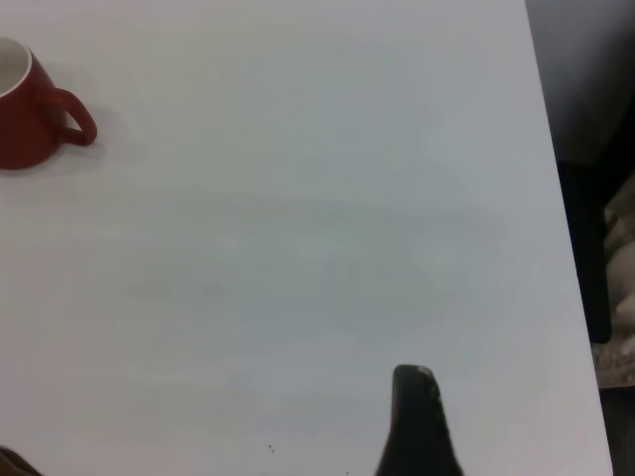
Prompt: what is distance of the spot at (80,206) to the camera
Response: 530 mm.

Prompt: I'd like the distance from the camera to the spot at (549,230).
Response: 545 mm.

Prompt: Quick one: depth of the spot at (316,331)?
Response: 489 mm.

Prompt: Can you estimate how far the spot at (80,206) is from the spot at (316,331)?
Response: 233 mm.

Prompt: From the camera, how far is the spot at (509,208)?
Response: 555 mm.

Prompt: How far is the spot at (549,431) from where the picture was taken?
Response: 461 mm.

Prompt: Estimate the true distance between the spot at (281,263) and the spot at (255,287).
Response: 31 mm.

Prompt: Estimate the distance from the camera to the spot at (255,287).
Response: 504 mm.

